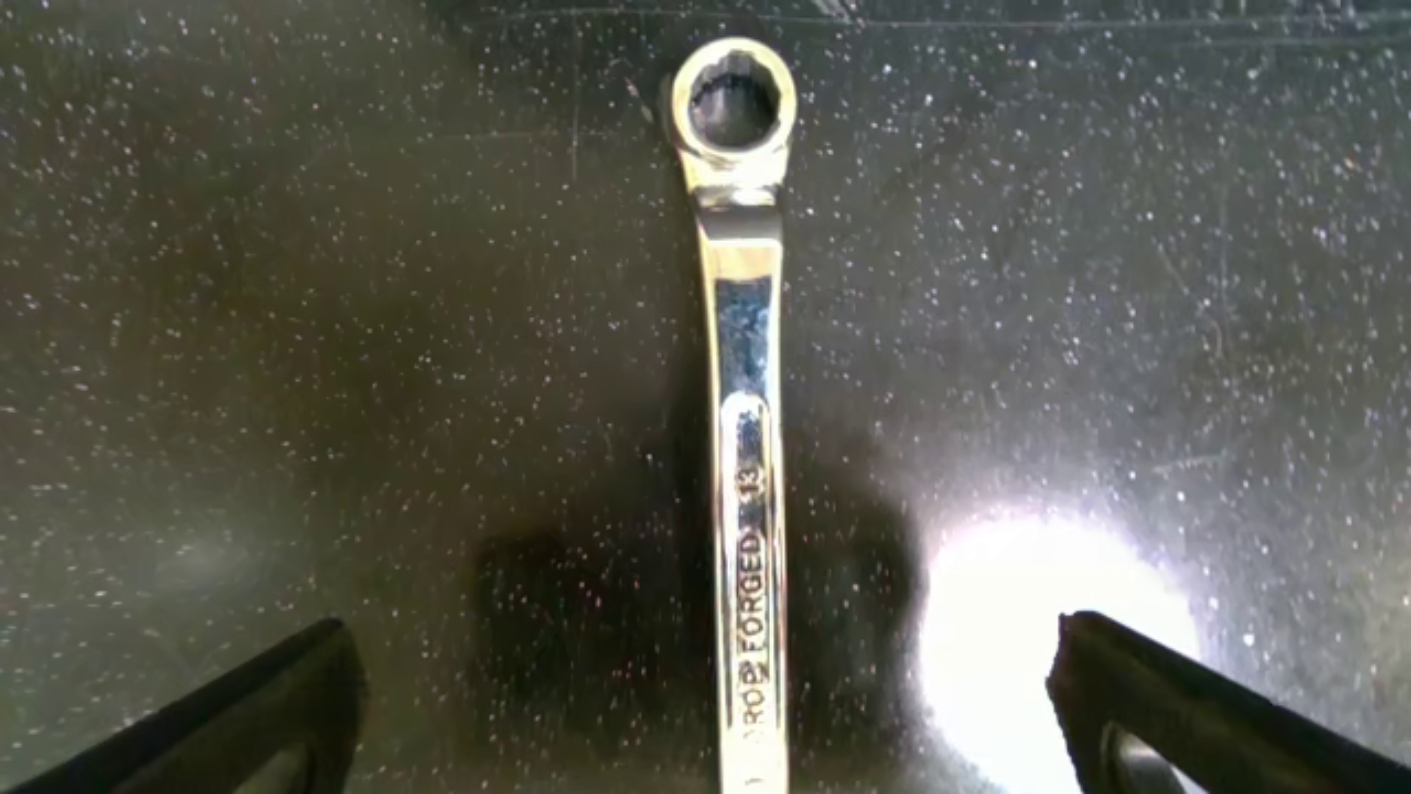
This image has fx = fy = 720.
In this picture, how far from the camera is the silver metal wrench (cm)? Approximately 13.3 cm.
